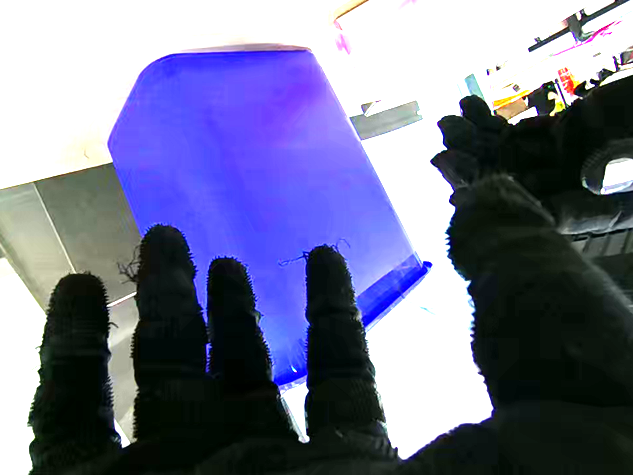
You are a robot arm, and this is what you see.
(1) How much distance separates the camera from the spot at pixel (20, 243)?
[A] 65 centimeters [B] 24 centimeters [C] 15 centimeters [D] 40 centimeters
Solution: [D] 40 centimeters
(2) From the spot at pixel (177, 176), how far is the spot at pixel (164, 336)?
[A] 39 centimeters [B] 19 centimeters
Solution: [B] 19 centimeters
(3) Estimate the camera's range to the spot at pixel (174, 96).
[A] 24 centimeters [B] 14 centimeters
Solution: [A] 24 centimeters
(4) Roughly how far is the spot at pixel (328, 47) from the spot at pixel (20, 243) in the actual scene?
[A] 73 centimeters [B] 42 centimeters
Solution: [B] 42 centimeters
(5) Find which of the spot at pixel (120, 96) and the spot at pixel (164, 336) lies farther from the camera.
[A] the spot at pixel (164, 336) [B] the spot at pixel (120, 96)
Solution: [B] the spot at pixel (120, 96)
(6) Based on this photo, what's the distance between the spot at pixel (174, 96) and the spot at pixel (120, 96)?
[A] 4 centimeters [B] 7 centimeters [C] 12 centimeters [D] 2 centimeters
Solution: [B] 7 centimeters
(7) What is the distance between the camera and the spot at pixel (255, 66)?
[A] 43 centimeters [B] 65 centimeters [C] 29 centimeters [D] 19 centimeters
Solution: [C] 29 centimeters
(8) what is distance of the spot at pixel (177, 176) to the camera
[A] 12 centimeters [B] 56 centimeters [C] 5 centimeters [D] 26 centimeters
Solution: [D] 26 centimeters
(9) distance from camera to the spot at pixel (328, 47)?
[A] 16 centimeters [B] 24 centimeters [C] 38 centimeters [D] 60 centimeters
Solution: [C] 38 centimeters
